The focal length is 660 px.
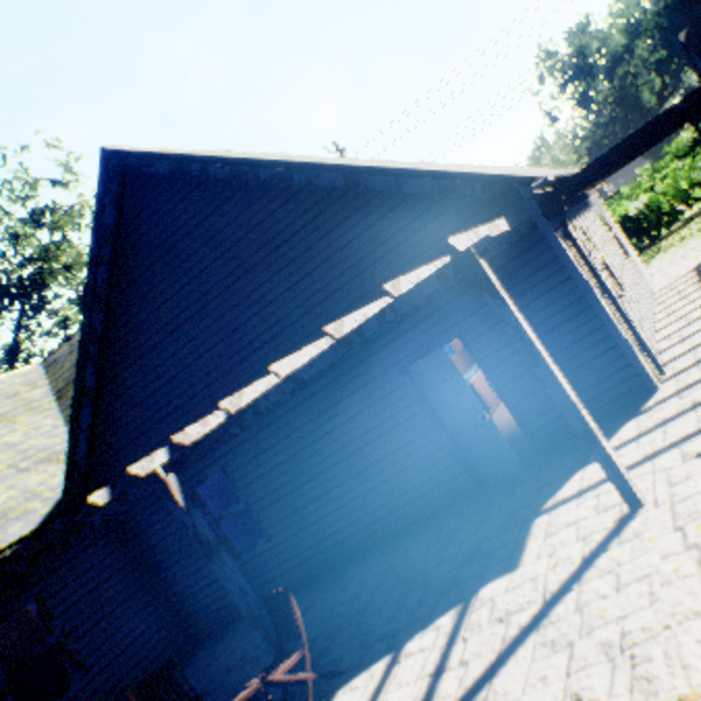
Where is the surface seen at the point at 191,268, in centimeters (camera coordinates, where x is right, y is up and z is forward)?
(-258, 143, 1162)

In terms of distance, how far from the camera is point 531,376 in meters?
9.62

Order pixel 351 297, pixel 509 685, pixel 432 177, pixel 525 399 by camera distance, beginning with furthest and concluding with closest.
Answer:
pixel 351 297, pixel 525 399, pixel 432 177, pixel 509 685

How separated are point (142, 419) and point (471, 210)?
7282mm

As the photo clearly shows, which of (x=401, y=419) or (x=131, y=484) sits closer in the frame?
(x=131, y=484)

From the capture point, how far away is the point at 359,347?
10.6m

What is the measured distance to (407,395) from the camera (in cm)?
1055

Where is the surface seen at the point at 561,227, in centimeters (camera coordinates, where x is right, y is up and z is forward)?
(316, 186, 943)

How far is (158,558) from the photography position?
44.8 ft

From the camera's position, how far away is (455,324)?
9912 mm

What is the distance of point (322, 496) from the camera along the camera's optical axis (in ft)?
38.5

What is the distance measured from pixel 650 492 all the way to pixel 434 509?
4.91m

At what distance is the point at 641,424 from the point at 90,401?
944cm

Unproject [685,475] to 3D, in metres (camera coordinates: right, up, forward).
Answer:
(3.28, -1.22, 6.16)

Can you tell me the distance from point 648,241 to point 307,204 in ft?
63.8

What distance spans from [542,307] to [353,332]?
11.6 ft

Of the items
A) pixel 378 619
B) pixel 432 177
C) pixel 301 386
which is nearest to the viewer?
pixel 378 619

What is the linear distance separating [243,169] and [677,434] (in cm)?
717

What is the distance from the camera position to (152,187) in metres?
11.5

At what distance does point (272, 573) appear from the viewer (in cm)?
1261

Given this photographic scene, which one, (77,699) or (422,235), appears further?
(77,699)

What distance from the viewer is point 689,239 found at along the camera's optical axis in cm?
1960

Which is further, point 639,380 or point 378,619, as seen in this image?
point 639,380
